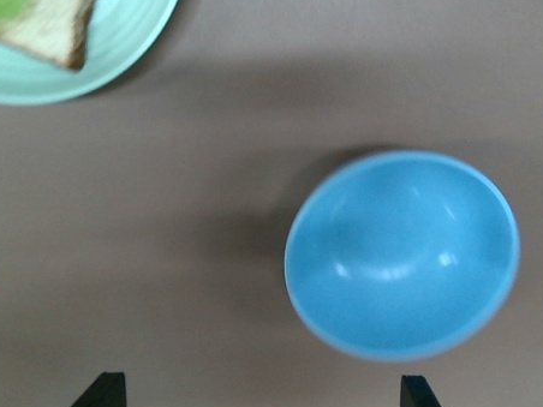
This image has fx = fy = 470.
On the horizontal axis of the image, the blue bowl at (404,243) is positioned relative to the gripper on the right.
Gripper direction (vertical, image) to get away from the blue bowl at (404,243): down.
